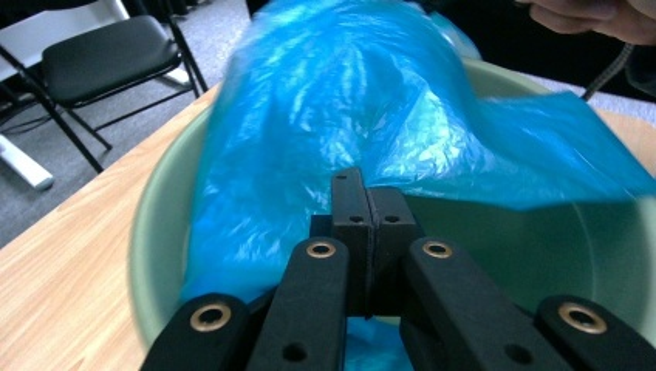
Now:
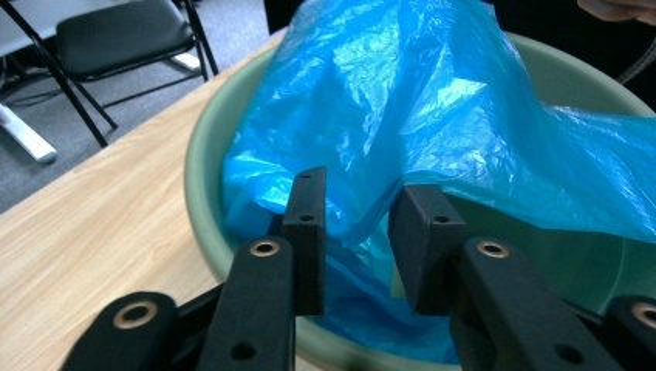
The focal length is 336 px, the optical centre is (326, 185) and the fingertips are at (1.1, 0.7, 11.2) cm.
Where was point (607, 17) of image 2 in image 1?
[560, 30]
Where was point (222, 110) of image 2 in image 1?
[179, 159]
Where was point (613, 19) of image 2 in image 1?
[567, 31]
